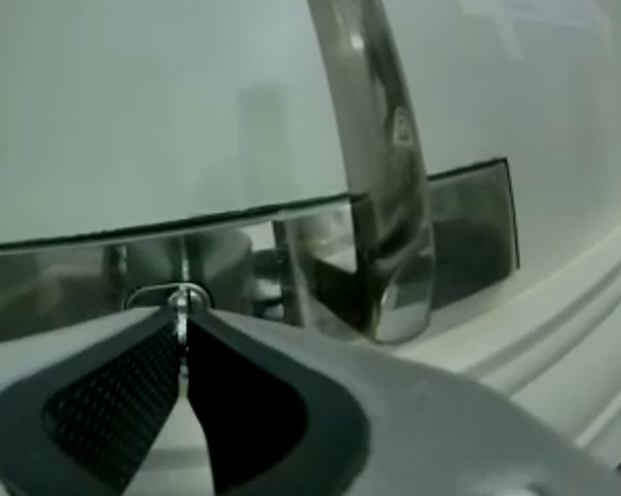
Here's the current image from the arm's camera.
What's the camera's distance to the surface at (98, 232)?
About 0.118 m
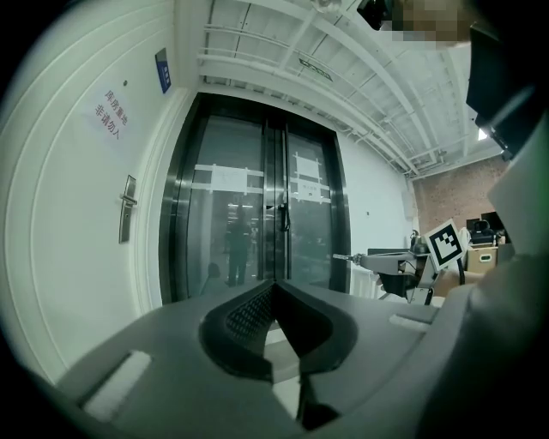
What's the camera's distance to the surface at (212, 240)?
About 0.987 m
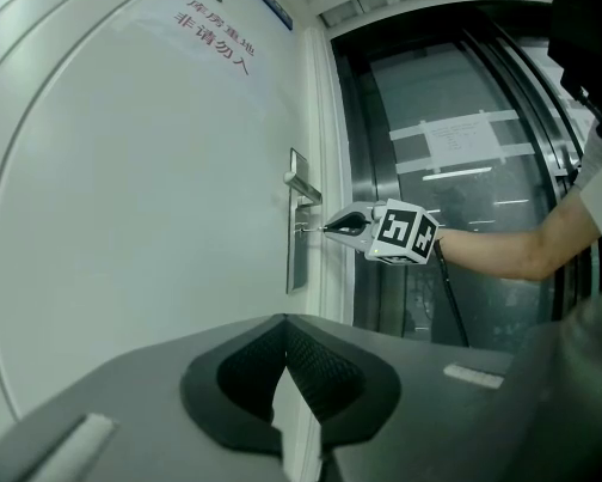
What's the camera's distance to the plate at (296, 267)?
About 0.387 m
